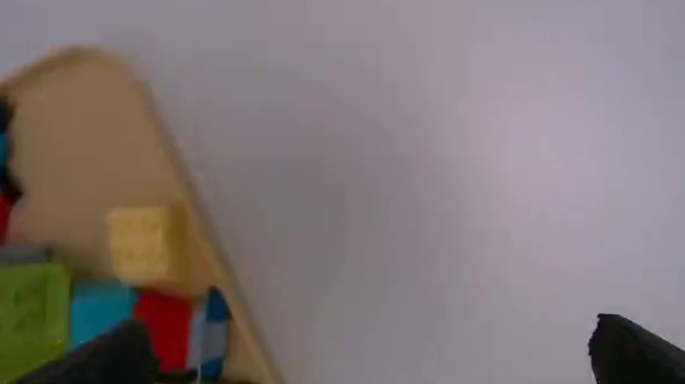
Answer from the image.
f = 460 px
lens-to-tray @ (84,139) distance: 261mm
the tray @ (84,139) lateral offset from the fingertips: 167mm to the left
